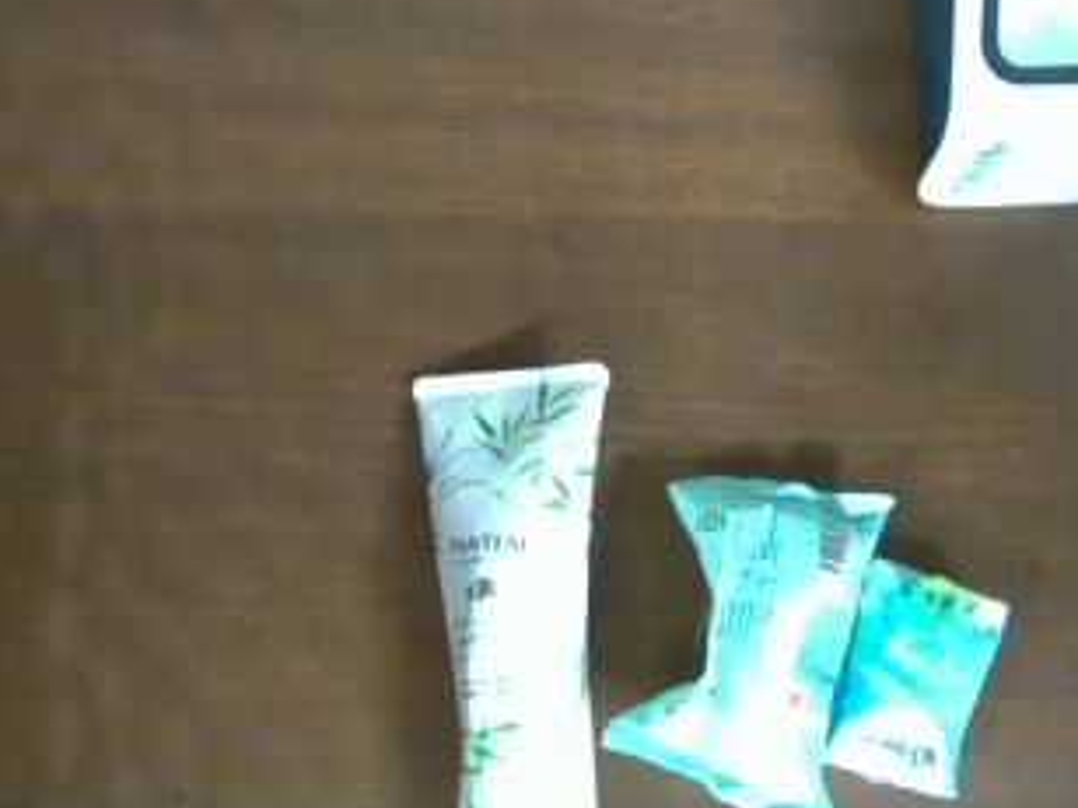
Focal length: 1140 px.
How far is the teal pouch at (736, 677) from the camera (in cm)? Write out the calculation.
True size ≈ 11.3 cm
Edges: (716, 796), (772, 479)
Apparent size = √((772 - 716)² + (796 - 479)²) = 322 px
Depth = focal length · true size / apparent size = 1140 · 11.3 / 322 = 40.0 cm
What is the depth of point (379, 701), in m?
0.429
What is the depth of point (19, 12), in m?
0.461
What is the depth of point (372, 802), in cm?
42.5
